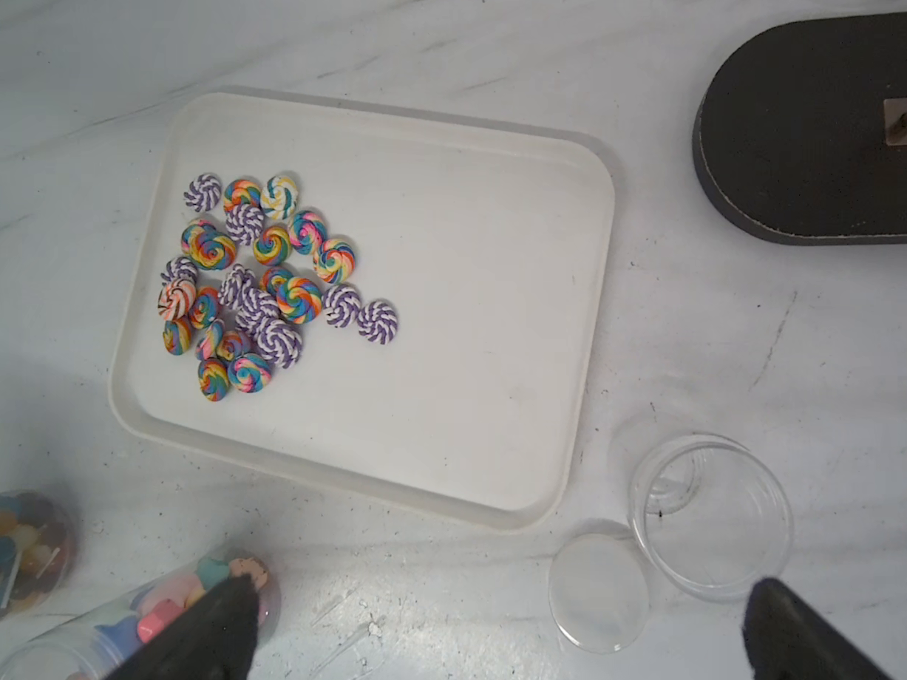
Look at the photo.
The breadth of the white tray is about thirty-two centimetres.
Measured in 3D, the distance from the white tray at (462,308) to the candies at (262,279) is thirteen centimetres.
